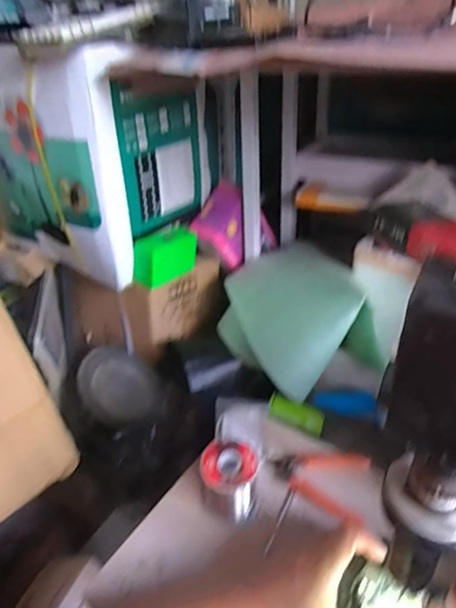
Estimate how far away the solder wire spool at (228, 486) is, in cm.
49.4
